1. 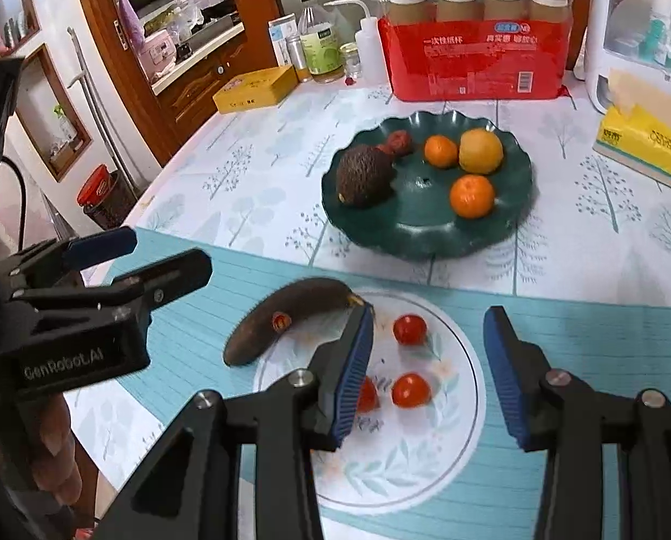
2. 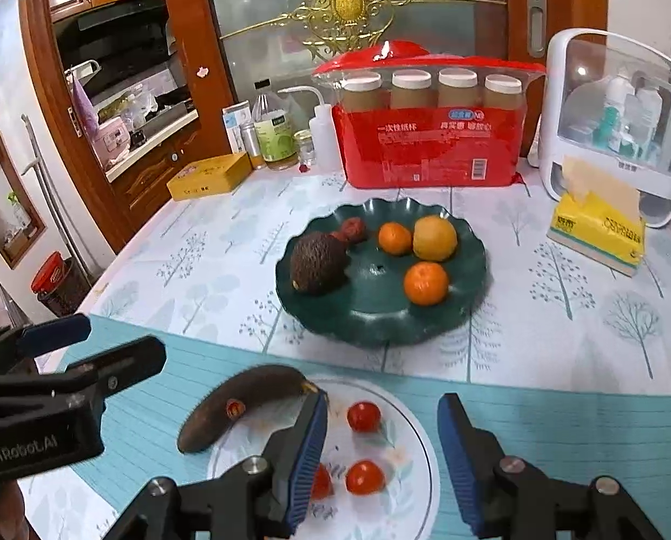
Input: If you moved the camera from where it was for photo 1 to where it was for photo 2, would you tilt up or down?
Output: up
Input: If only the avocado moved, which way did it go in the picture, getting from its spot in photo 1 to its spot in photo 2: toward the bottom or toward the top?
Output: toward the bottom
